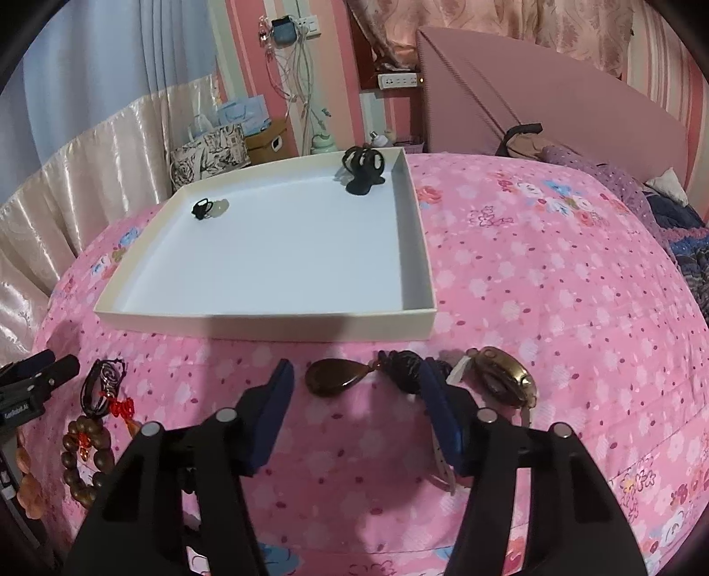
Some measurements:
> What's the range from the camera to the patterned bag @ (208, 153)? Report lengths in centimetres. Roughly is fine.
Looks like 63 centimetres.
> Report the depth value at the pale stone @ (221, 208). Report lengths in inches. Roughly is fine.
Roughly 12 inches.
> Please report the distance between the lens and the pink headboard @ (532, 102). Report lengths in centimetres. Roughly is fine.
The pink headboard @ (532, 102) sits about 69 centimetres away.
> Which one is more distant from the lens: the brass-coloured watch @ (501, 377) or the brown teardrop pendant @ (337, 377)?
Looks like the brown teardrop pendant.
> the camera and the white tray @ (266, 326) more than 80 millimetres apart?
yes
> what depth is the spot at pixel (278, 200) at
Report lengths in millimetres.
I'd say 310 millimetres.
